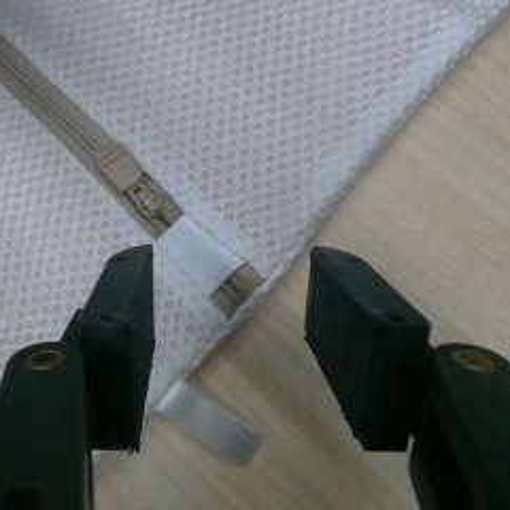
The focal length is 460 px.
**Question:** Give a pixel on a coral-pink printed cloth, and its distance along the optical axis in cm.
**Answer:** No coral-pink printed cloth in view

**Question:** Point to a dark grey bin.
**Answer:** Not in the image

